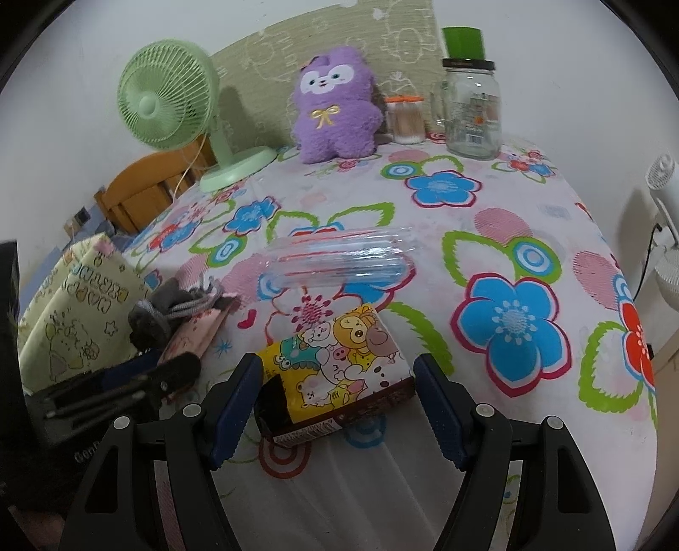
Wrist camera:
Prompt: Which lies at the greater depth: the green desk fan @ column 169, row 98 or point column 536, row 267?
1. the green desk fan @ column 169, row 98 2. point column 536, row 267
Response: 1

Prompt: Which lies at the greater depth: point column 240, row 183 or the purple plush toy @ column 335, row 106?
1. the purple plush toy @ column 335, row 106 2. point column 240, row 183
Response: 2

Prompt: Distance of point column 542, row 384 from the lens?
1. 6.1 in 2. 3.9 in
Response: 2

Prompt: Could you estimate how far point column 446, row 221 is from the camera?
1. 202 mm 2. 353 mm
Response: 1

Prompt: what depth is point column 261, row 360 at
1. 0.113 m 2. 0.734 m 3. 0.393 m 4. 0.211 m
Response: 1

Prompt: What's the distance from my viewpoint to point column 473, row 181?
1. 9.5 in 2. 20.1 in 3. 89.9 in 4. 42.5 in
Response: 1

